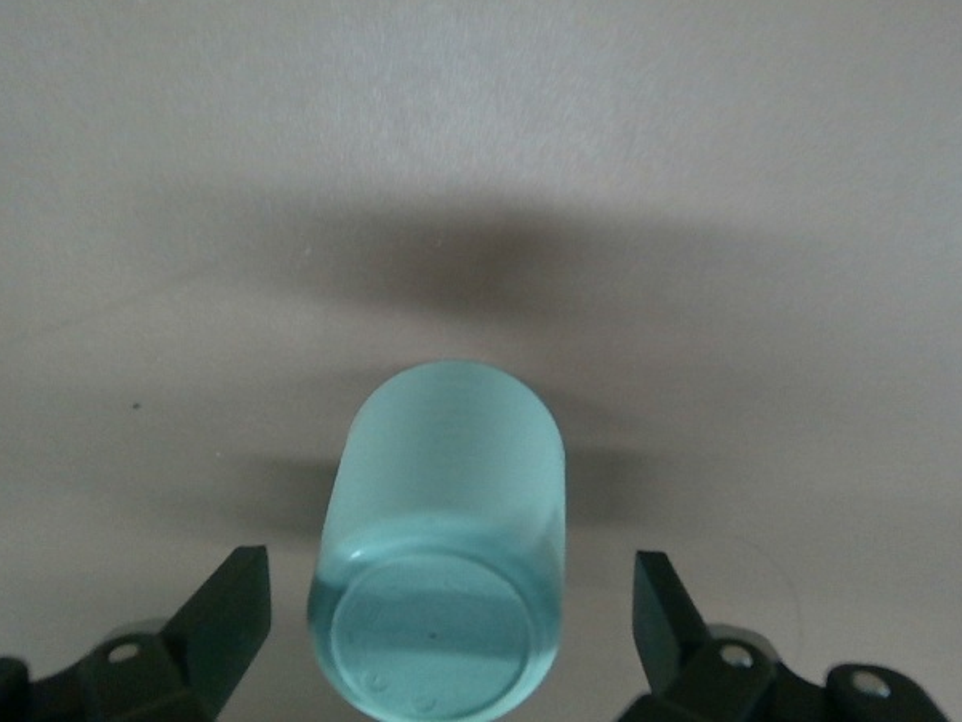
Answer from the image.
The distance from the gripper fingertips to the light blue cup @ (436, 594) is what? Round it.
4 cm.
